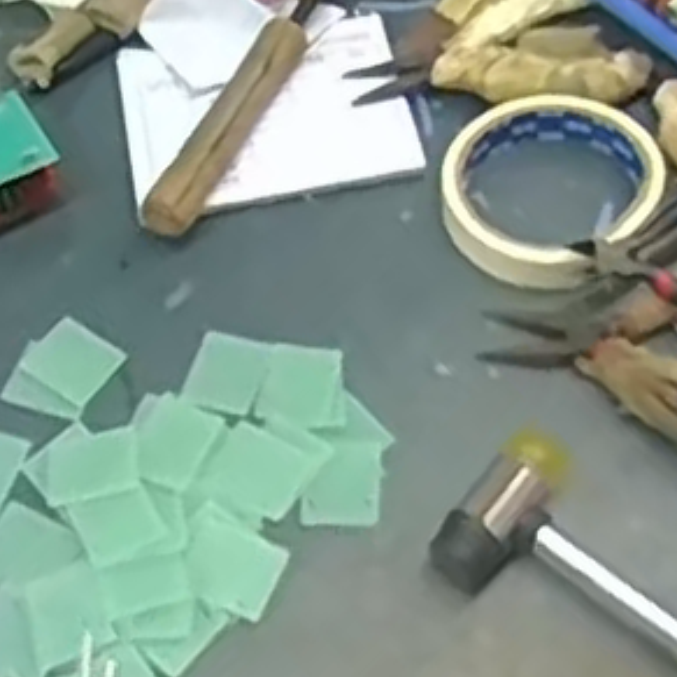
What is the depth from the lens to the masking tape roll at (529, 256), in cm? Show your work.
Opposite edges: (438, 186), (668, 186)
Physical size across the view ≈ 9.9 cm
Apparent size = 668 − 438 = 230 px
Focal length ≈ 1410 px
Depth = focal length × physical size / apparent size = 1410 × 9.9 / 230 = 60.7 cm
